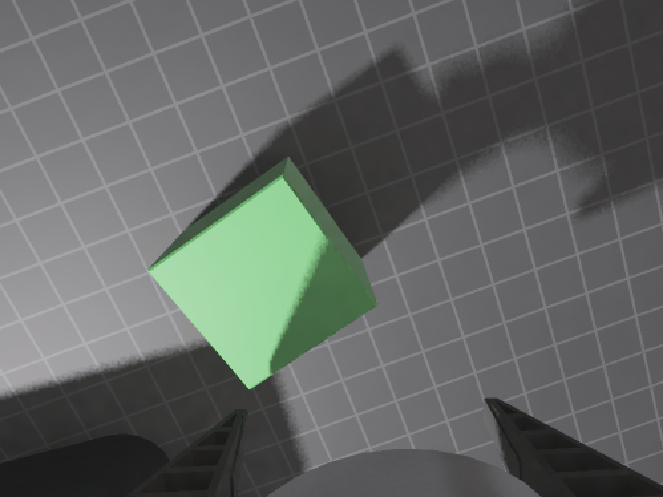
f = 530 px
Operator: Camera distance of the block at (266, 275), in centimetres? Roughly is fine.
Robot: I'd estimate 14 cm.
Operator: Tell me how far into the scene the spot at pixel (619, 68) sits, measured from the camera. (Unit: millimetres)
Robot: The depth is 173 mm.
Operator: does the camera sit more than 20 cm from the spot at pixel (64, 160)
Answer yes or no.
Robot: No.
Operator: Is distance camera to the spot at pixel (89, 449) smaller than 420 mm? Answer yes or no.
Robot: Yes.
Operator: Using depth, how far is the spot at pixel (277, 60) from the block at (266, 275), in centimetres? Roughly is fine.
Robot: 7 cm
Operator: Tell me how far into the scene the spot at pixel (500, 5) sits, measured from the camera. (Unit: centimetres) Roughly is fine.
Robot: Somewhere near 17 cm.
